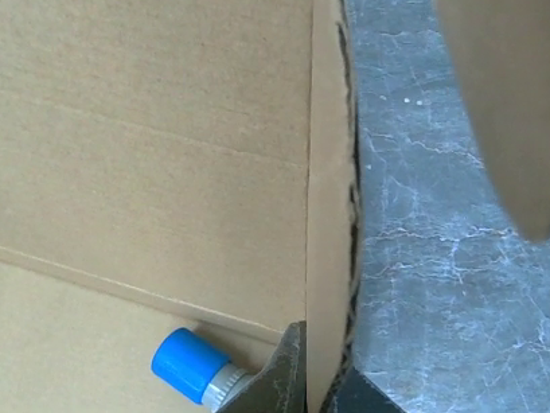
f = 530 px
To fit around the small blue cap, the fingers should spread 1.2 inches.
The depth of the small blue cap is 9.9 inches.
